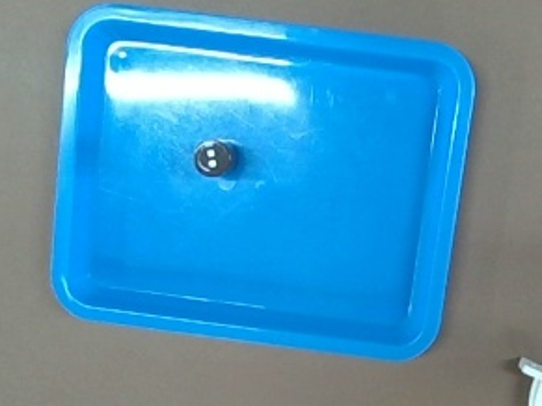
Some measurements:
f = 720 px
Depth estimate for the blue tray, please. Report lengths in m. Around 0.625 meters
I need the width of the blue tray. Report lengths in m. Around 0.330 meters
